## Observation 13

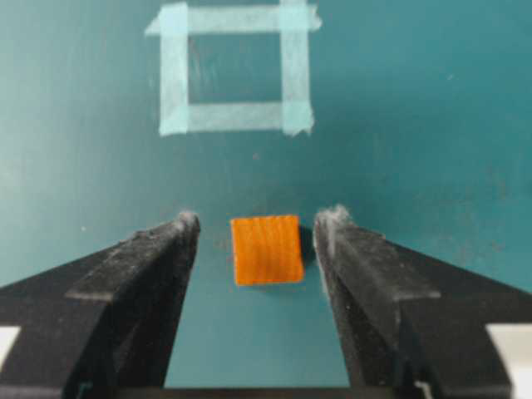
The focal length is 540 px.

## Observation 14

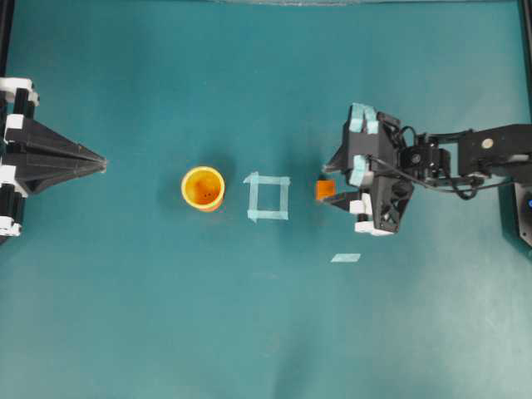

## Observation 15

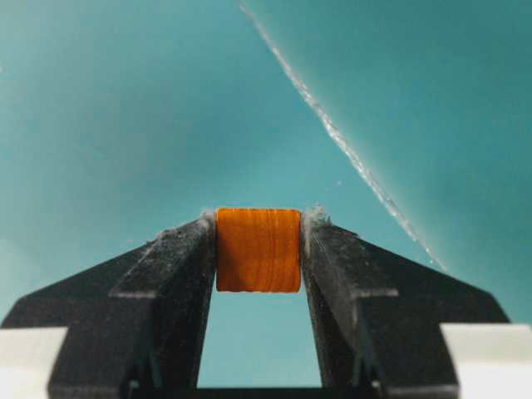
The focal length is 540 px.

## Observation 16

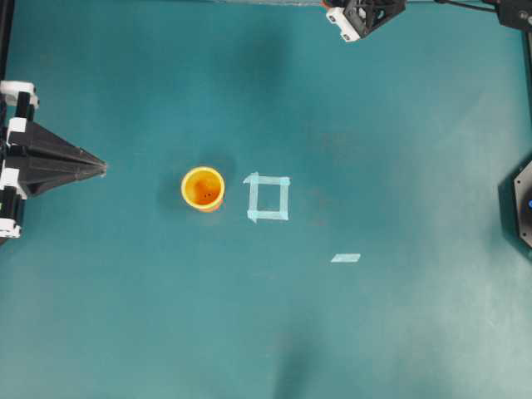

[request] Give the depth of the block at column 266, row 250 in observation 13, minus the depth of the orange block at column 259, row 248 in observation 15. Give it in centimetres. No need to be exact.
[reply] 5cm
